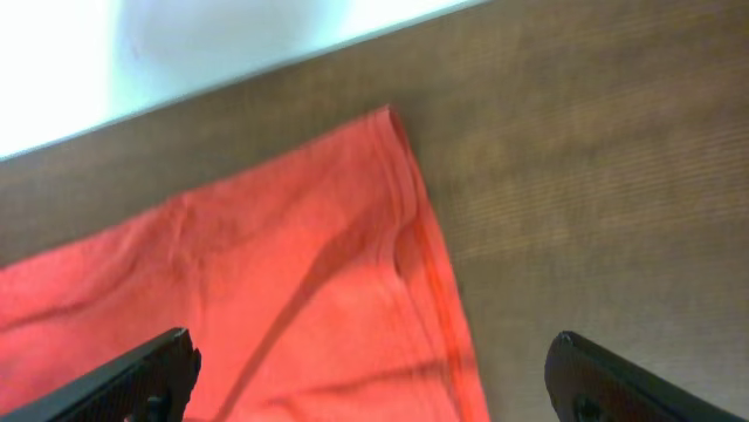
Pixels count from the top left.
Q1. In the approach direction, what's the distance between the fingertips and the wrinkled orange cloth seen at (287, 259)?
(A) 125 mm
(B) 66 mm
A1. A

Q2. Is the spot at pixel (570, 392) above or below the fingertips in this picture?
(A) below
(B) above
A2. A

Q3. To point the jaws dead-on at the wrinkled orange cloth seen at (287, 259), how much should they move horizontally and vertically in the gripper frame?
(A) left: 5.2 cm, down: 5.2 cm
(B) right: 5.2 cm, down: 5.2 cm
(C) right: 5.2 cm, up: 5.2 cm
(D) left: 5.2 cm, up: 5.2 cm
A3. A

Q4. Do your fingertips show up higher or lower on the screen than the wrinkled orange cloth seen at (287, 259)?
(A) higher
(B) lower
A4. B

